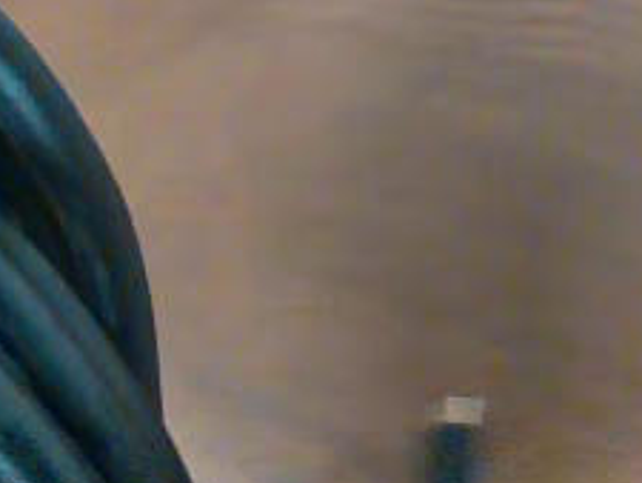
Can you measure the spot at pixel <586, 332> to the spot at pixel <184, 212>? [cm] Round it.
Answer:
I'd say 14cm.
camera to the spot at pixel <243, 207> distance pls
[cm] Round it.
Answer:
Its depth is about 30cm.
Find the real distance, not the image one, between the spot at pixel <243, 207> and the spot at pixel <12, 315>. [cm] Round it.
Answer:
Estimated: 22cm.
